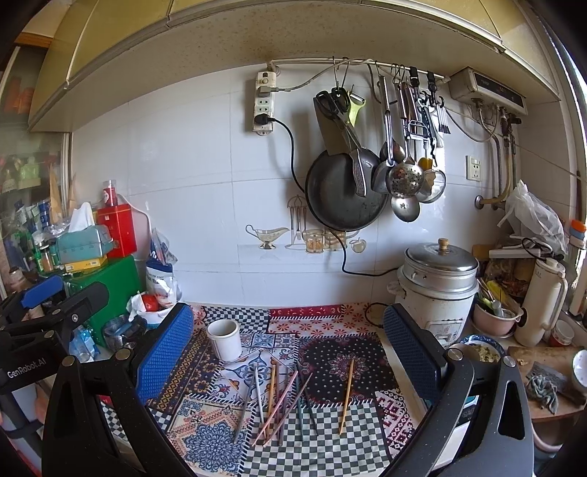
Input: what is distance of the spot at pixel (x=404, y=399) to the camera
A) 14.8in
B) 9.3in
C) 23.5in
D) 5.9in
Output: A
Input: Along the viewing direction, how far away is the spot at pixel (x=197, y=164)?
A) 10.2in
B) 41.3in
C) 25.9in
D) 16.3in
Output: C
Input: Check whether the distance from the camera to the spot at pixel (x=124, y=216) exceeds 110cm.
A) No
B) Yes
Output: A
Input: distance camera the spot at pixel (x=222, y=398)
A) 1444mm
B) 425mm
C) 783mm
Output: B
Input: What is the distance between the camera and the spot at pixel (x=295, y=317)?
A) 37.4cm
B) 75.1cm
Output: B
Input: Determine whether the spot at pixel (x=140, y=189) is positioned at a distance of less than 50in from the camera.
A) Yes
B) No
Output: A
